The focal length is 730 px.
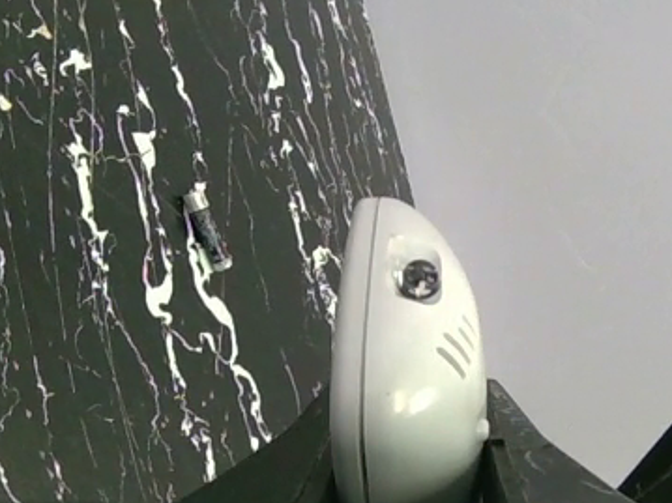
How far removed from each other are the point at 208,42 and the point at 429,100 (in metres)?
0.41

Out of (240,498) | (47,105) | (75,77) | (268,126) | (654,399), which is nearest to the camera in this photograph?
(240,498)

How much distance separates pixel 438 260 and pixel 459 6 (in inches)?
30.71

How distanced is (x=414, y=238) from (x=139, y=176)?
280mm

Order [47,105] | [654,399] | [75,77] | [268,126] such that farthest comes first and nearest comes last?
[654,399], [268,126], [75,77], [47,105]

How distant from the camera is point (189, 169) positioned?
400 millimetres

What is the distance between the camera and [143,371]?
12.64 inches

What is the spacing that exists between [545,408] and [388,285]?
0.71 m

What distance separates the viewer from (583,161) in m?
0.75

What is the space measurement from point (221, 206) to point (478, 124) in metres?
0.46

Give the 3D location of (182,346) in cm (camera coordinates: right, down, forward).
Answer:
(-7.1, 4.5, 34.9)

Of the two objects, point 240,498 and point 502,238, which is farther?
point 502,238

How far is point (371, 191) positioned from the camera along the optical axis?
651mm

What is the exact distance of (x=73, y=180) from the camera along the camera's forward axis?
12.53 inches

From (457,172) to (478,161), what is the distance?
26mm

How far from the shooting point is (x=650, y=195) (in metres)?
0.72

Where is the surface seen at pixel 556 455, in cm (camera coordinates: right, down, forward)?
(3.0, 2.8, 9.5)

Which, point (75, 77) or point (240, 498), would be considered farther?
point (75, 77)

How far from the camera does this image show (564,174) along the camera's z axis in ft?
2.49

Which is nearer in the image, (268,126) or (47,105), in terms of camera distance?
(47,105)

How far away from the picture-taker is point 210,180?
0.41 metres

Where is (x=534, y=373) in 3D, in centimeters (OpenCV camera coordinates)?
(21.4, 13.1, 76.1)

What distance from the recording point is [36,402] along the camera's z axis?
26.7 cm
